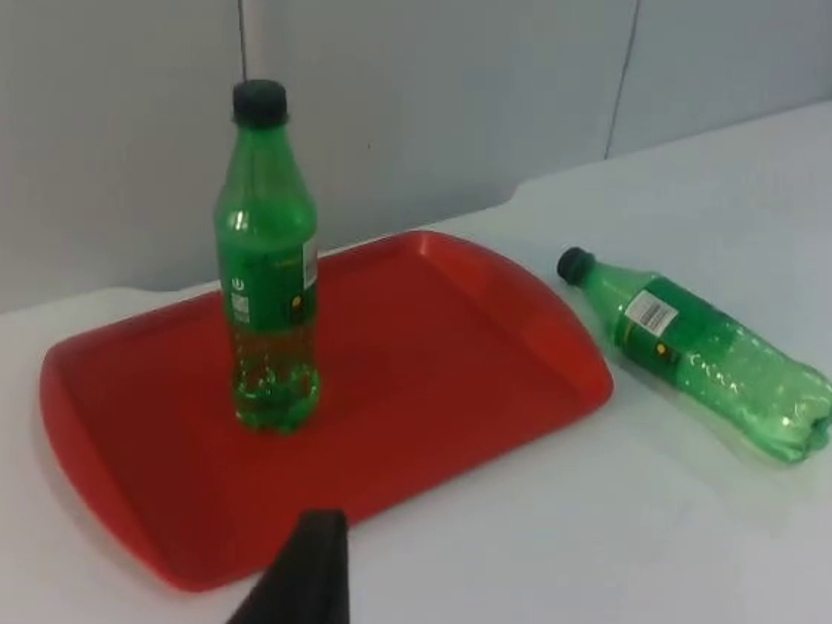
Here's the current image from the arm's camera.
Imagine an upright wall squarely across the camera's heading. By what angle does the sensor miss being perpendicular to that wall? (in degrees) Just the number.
53
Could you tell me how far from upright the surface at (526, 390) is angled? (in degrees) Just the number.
90
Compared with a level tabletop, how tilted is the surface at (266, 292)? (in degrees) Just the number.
87
